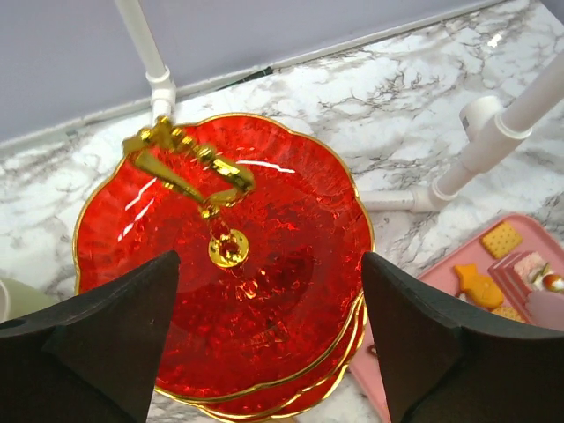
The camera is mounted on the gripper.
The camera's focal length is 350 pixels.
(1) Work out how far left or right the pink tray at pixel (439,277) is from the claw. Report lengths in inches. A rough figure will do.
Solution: 8 in right
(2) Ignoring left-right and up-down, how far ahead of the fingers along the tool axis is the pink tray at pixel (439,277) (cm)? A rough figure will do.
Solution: ~13 cm
